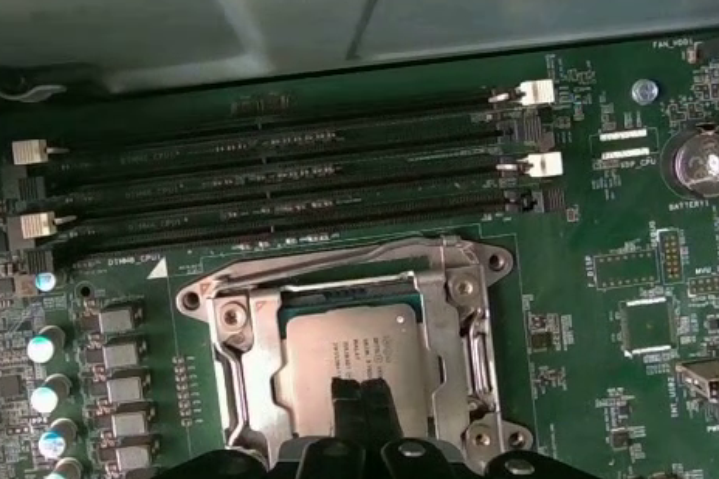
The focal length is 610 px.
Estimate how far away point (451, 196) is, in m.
0.18
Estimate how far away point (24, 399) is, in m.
0.19
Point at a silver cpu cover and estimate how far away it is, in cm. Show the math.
Position in the image: (414, 329)
Opposite edges: (223, 379), (492, 349)
Span in the image = sqrt((492 - 223)^2 + (379 - 349)^2) = 271 px
Physical span ≈ 8.1 cm
Distance from the camera = focal length * physical span / span in the image = 610 * 8.1 / 271 = 18.2 cm
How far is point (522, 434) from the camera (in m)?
0.19
